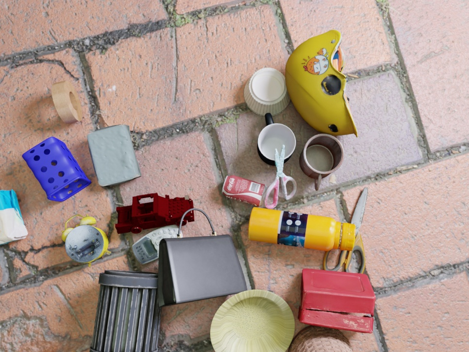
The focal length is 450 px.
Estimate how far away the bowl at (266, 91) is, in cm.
105.8
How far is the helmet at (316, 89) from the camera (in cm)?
100.3
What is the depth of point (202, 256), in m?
0.93
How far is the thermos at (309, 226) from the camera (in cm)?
100.9
